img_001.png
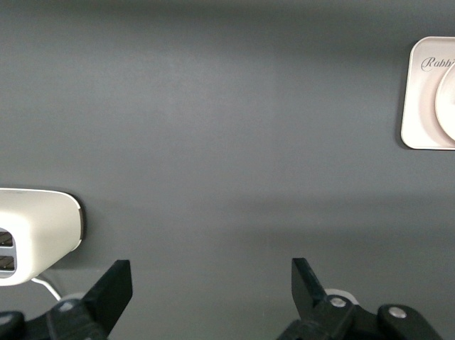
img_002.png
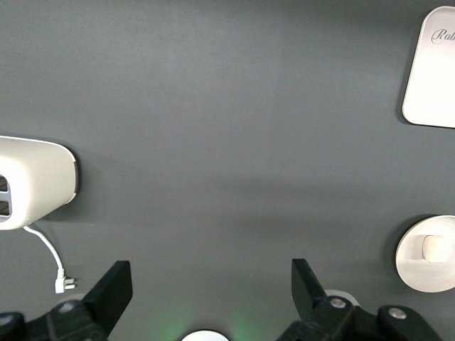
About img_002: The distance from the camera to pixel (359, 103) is 570mm.
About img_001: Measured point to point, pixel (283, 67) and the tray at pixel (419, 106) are 294mm apart.
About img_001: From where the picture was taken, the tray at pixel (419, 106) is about 565mm away.
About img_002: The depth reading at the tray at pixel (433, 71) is 556mm.
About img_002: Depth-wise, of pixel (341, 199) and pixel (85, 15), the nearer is pixel (85, 15).
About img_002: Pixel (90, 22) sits 526mm from the camera.
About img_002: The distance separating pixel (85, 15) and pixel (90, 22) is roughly 15mm.
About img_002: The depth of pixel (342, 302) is 104mm.
